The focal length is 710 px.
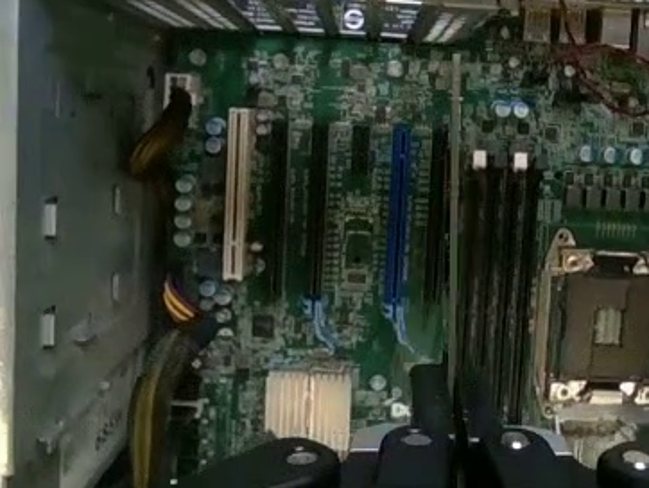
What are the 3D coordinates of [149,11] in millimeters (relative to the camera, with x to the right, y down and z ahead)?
(-73, -97, 296)

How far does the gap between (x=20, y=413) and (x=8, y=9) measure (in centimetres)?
12.9

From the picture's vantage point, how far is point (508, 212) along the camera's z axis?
1.182 ft

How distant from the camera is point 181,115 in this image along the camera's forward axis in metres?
0.305

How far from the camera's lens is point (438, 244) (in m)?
0.363

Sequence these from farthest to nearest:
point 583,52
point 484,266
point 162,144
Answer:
point 484,266 → point 583,52 → point 162,144

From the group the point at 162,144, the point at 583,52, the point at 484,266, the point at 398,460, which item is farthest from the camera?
the point at 484,266

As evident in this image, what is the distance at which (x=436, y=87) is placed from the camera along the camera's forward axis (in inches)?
13.97

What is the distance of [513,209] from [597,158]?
5.2 centimetres

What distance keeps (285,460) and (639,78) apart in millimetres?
316

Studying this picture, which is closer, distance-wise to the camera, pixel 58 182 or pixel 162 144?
pixel 58 182

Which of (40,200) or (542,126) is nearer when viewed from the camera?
(40,200)

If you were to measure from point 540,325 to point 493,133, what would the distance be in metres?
0.105

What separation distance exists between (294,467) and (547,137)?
0.958 ft

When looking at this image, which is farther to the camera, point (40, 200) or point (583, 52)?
point (583, 52)

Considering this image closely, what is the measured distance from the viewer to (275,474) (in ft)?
0.331

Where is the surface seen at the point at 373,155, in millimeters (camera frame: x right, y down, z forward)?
(26, -46, 361)

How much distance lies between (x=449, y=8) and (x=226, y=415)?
0.242 m

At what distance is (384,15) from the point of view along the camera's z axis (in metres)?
0.278

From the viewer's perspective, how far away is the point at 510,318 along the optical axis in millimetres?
371

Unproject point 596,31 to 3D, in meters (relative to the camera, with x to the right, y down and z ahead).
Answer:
(0.134, -0.105, 0.331)

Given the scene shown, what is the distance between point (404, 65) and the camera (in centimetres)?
35.4

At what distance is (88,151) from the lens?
0.918 ft
